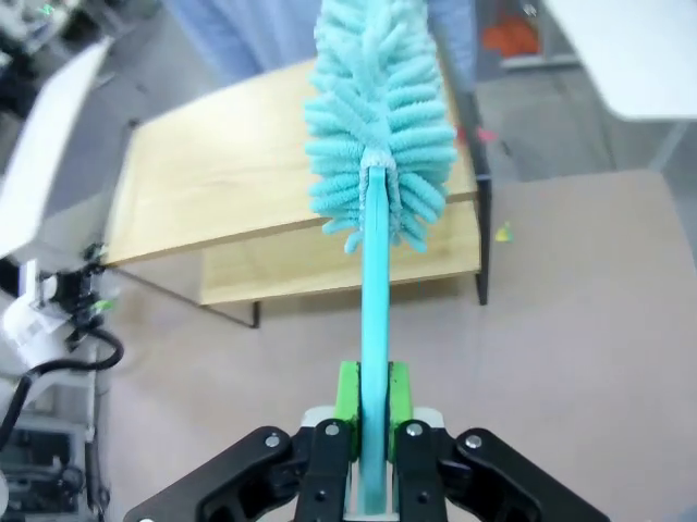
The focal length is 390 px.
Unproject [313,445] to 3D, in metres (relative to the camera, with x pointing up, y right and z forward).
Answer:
(-0.048, -0.009, 0.099)

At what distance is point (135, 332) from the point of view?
782 mm

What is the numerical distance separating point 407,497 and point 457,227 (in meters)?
0.42

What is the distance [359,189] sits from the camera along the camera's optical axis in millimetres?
145

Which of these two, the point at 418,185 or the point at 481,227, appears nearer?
the point at 418,185

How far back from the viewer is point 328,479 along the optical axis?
0.09 meters

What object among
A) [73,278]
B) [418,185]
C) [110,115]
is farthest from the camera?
[110,115]

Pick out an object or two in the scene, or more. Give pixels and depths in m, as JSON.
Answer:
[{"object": "top board", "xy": [218, 175], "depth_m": 0.368}]

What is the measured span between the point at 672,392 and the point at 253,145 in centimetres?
67.9

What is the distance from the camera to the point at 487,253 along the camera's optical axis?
19.06 inches

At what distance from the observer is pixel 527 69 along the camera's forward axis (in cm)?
172.1

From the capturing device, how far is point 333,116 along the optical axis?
15.0 centimetres

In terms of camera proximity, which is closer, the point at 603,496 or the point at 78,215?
the point at 603,496

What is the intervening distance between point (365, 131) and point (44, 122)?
7.058 ft

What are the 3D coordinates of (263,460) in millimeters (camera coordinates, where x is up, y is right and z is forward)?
(-50, -22, 93)

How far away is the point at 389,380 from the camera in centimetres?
13.1

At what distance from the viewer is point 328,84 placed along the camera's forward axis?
0.496 ft

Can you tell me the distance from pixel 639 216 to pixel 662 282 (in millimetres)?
120
